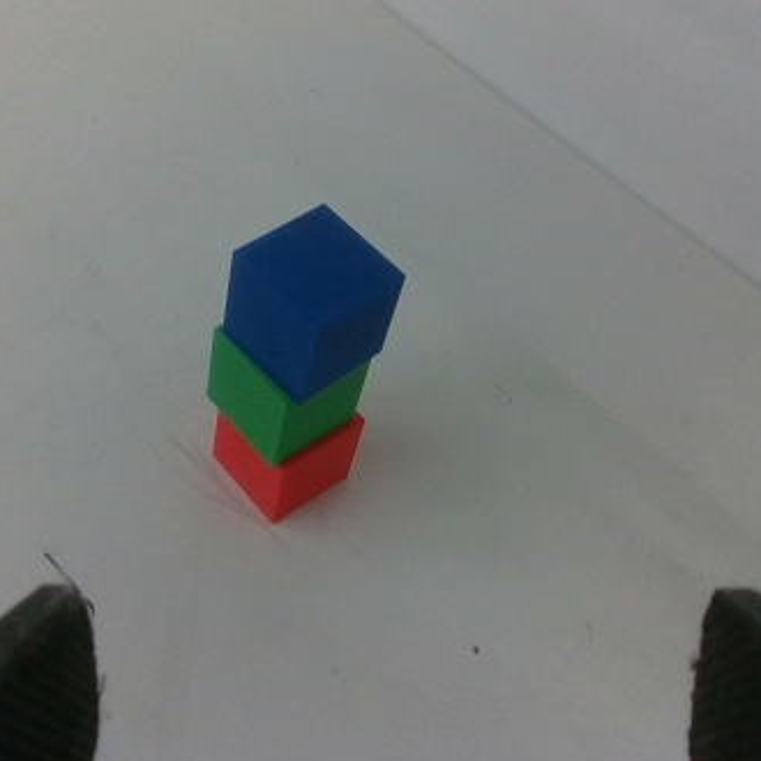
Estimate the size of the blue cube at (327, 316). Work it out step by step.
True size ≈ 7.0 cm
Opposite edges: (251, 243), (371, 358)
Size in the image = √((371 - 251)² + (358 - 243)²) = 166 px
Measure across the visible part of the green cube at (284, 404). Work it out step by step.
True size ≈ 6.7 cm
Opposite edges: (208, 385), (349, 421)
Size in the image = √((349 - 208)² + (421 - 385)²) = 146 px
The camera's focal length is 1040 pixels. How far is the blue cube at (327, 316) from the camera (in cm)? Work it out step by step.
Depth = focal length · true size / size in the image = 1040 · 7.0 / 166 = 43.9 cm
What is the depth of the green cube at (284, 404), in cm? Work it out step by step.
Depth = focal length · true size / size in the image = 1040 · 6.7 / 146 = 47.7 cm
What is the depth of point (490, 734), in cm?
46.3
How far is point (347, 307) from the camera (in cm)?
40.1
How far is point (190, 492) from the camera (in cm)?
51.1
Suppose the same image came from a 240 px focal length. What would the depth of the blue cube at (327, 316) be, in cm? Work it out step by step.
Depth = focal length · true size / size in the image = 240 · 7.0 / 166 = 10.1 cm
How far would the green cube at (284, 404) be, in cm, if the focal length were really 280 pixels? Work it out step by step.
Depth = focal length · true size / size in the image = 280 · 6.7 / 146 = 12.8 cm
